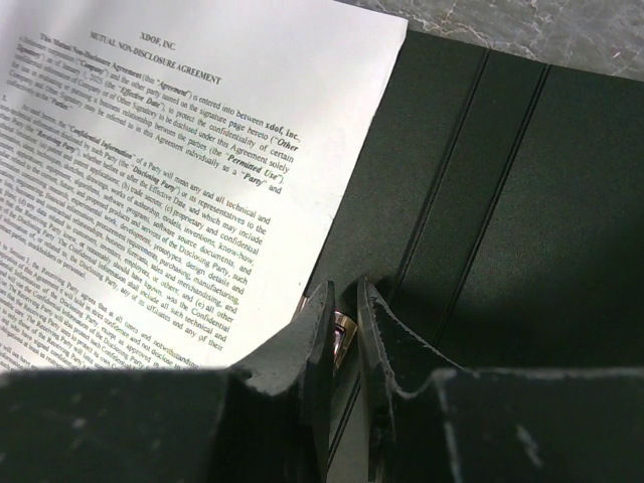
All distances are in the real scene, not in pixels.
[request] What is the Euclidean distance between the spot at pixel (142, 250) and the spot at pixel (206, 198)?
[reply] About 39 mm.
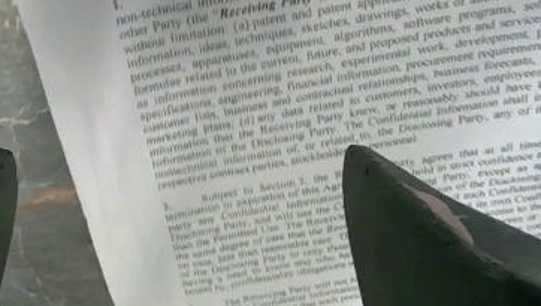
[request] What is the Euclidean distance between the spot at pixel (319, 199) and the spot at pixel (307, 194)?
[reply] About 5 mm.
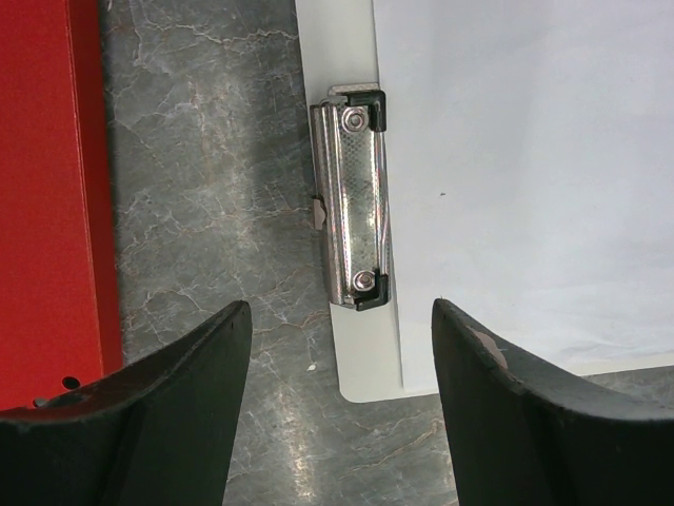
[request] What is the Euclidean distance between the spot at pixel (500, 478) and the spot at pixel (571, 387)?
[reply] About 22 mm.
